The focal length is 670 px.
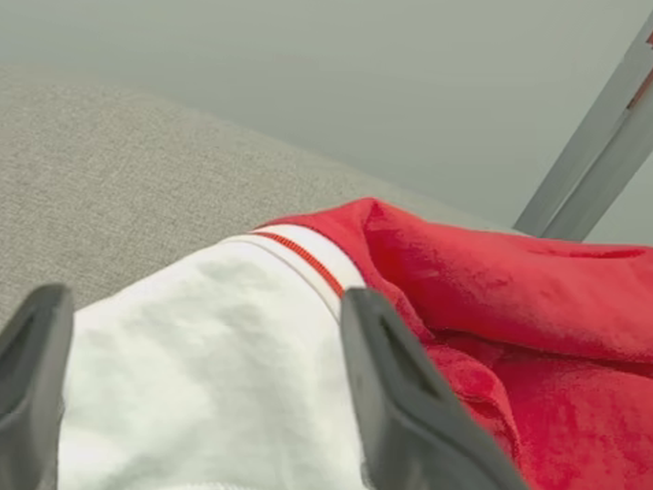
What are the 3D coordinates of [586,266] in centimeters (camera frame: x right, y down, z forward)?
(11.8, 1.0, 34.0)

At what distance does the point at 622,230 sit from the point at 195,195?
0.590 metres

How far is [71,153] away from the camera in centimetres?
35.3

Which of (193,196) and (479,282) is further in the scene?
(193,196)

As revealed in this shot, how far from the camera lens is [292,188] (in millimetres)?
405

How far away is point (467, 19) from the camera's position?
69.6 centimetres

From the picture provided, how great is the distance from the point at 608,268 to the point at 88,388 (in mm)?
270

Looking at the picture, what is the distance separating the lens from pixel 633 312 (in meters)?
0.294

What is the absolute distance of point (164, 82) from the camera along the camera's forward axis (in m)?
0.739

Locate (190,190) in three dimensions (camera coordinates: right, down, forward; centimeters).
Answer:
(-7.3, -3.0, 36.0)

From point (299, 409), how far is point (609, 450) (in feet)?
0.447

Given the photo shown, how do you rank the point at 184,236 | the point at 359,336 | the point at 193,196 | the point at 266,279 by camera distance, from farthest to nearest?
the point at 193,196, the point at 184,236, the point at 266,279, the point at 359,336

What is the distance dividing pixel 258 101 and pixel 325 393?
22.94 inches

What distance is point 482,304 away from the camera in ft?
0.867

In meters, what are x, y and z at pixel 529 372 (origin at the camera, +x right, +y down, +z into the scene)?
(0.081, 0.052, 0.293)

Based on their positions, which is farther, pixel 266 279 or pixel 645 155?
pixel 645 155

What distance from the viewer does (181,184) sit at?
361 millimetres

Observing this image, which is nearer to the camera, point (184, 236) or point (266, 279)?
point (266, 279)

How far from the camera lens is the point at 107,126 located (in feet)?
1.288

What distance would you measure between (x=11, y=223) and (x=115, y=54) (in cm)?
49.6

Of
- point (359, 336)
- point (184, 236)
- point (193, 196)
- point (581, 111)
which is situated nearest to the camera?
point (359, 336)

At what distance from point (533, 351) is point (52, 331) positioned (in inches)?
9.56

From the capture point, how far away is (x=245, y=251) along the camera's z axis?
0.672ft
